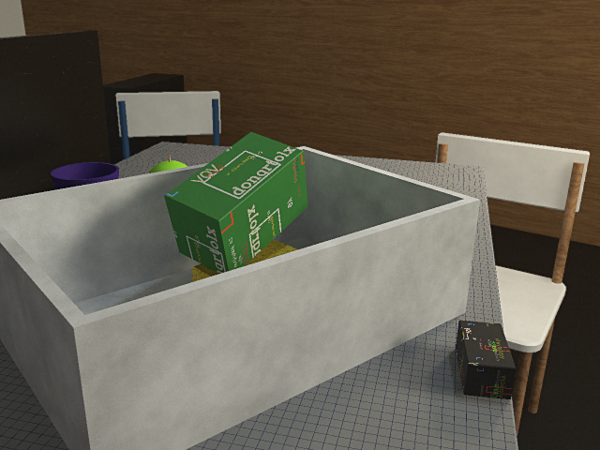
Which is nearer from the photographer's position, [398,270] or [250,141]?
[398,270]

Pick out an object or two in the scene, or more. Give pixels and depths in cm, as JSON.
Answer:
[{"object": "box", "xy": [485, 360], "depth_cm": 47.0}]

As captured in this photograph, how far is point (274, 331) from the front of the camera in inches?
17.17

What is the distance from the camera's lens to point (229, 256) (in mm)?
558

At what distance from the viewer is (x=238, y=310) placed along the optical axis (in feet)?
1.339

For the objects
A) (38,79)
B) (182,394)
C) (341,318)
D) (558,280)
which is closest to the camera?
(182,394)

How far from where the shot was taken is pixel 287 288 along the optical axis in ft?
1.416

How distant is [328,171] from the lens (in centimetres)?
70.5

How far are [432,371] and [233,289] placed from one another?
0.675 feet

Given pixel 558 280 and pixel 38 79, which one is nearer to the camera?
pixel 38 79

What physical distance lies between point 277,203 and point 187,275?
5.79 inches

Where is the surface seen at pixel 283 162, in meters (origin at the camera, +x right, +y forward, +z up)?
(-0.016, 0.585, 0.061)

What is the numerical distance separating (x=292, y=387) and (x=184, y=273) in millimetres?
248

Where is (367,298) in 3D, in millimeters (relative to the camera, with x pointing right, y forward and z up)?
(56, 495, -61)

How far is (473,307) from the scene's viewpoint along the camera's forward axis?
0.611 meters

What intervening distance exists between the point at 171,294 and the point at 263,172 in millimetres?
229

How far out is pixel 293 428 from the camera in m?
0.436

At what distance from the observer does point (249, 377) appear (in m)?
0.434
